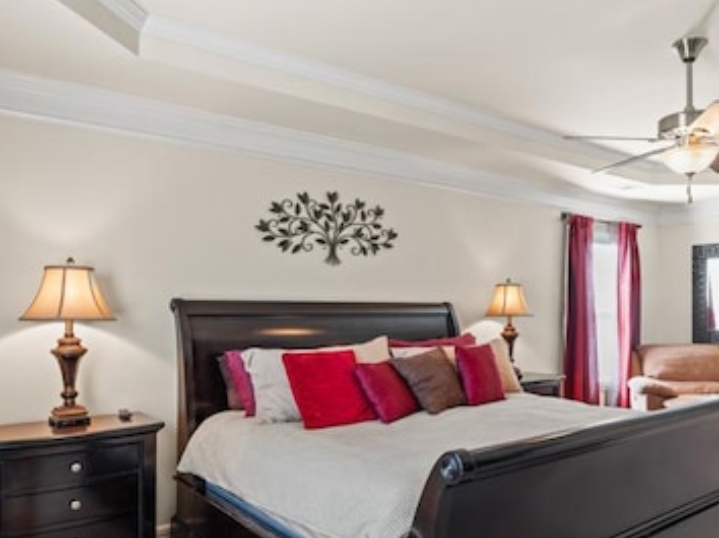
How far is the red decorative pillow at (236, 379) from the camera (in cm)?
347.9
